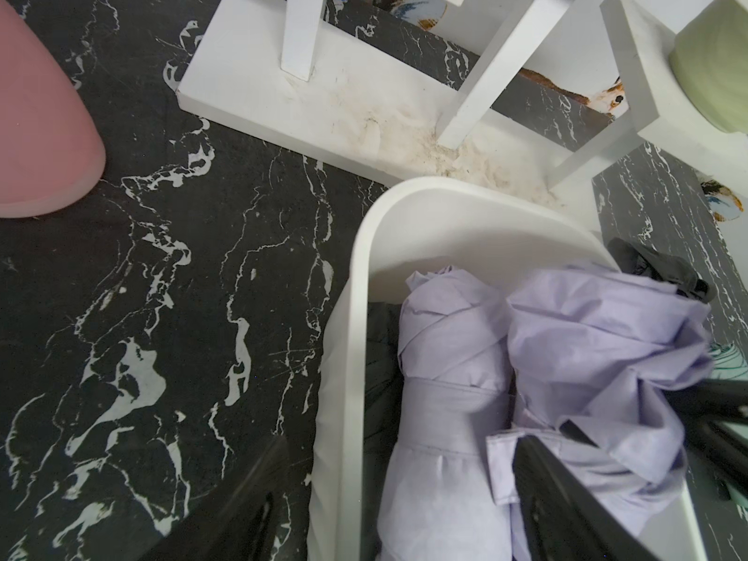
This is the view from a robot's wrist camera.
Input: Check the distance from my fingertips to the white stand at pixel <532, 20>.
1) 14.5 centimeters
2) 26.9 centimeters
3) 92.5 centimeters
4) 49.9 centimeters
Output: 2
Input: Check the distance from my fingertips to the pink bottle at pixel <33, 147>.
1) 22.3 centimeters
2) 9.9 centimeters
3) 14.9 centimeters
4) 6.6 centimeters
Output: 1
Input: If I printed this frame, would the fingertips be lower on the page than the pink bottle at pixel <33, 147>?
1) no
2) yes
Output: 2
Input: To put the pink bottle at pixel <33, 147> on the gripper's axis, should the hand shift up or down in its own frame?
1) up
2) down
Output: 1
